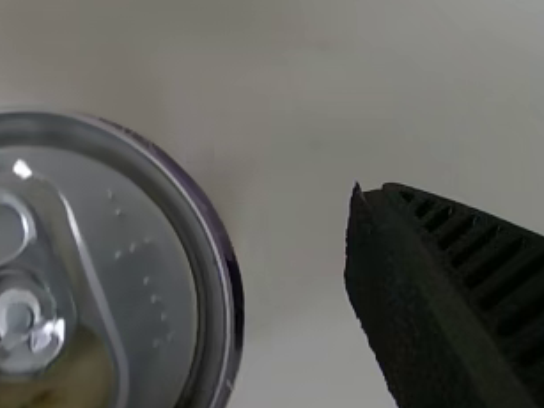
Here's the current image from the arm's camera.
the surface at (x=186, y=16) distance from the surface at (x=399, y=27) (meters) = 0.075
camera depth of the surface at (x=186, y=16) (meters) = 0.242
line length the surface at (x=383, y=2) to the surface at (x=373, y=103) (meters) = 0.037
the surface at (x=367, y=102)–the surface at (x=507, y=194) distance (meters) = 0.056
range to the surface at (x=295, y=91) (meters) = 0.244
the surface at (x=399, y=27) distance to camera (meters) = 0.250
range to the surface at (x=383, y=2) (meters) = 0.250
